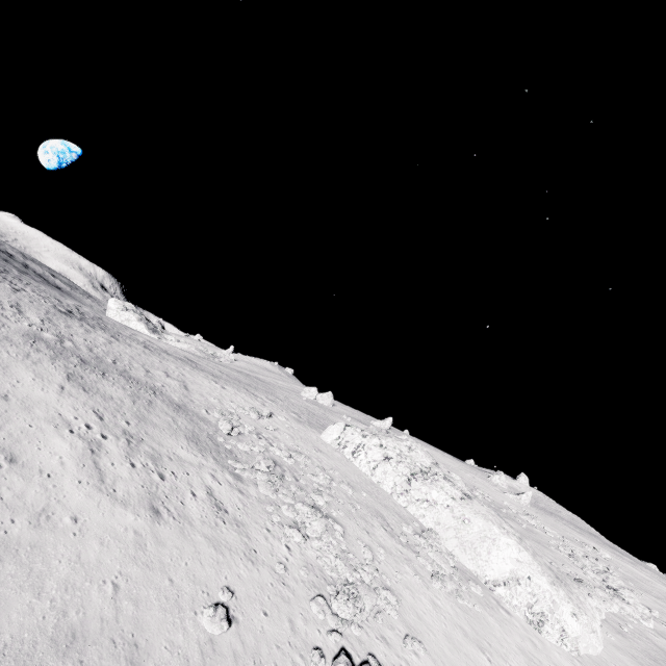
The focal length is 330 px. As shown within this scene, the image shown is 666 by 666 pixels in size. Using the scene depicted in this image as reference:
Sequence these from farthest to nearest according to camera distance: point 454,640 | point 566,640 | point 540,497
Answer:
point 540,497 → point 566,640 → point 454,640

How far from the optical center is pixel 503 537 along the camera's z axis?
24969 mm

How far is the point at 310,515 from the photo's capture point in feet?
65.4

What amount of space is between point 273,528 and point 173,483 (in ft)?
18.6

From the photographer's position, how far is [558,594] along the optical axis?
2264 cm

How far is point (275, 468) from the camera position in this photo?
928 inches

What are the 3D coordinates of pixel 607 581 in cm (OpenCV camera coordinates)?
(2707, 2450, 3288)

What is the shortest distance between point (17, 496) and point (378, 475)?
81.5 ft

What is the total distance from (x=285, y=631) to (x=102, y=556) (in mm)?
7327

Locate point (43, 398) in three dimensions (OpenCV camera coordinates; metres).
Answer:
(-14.85, 3.33, 17.06)

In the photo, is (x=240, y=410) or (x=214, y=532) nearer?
(x=214, y=532)

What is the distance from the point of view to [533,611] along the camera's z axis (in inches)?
850

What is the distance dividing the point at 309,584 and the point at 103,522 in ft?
30.6

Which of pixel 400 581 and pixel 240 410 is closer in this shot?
pixel 400 581

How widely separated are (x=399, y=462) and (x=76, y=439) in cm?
2471

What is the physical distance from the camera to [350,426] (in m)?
35.5

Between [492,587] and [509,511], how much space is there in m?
22.2

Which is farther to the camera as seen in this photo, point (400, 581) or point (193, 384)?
point (193, 384)

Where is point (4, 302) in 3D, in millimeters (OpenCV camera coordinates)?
(-25773, -2410, 26141)

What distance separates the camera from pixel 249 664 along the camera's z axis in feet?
36.3

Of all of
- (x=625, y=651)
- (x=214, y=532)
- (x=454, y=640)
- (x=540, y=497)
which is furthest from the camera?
(x=540, y=497)

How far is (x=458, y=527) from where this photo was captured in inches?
1020

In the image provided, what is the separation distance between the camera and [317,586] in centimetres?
1570
